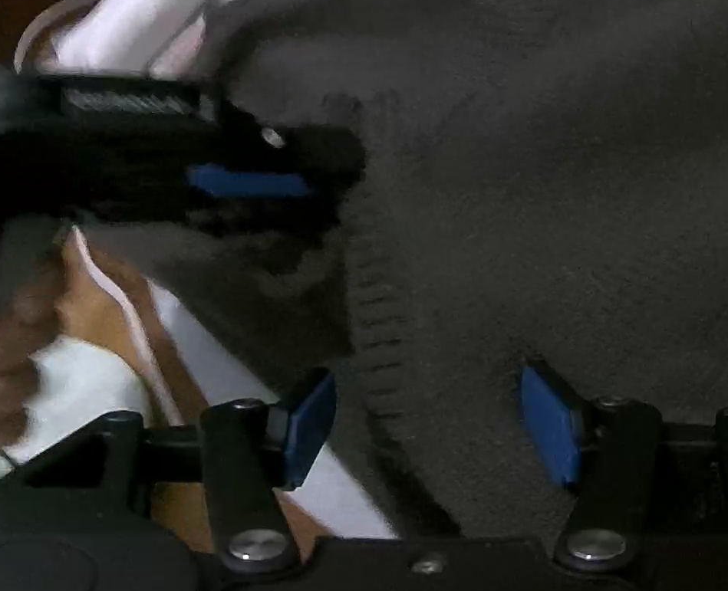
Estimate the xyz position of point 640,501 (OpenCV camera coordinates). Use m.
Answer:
(0.034, 0.027, 0.062)

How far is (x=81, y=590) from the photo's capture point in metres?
0.05

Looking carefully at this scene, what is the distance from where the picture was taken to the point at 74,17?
77.9 centimetres

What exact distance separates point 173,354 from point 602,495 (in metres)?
0.28

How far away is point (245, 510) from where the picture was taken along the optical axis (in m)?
0.07

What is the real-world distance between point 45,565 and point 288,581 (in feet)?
0.09

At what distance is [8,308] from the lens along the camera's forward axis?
6.61 inches

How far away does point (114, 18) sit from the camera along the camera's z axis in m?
0.59

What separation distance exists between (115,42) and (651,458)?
688mm

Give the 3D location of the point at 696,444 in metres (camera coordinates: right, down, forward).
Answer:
(0.051, 0.025, 0.077)

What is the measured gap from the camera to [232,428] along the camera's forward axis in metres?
0.09

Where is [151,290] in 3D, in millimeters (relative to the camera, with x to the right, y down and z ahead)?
(-138, -1, 355)

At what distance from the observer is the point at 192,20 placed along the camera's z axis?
604 mm

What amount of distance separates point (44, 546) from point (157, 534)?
0.57 inches

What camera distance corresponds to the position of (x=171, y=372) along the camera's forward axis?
1.000 ft

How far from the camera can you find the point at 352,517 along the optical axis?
19.9cm

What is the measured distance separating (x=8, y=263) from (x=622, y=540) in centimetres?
18.0

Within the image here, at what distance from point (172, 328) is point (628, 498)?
29.6cm
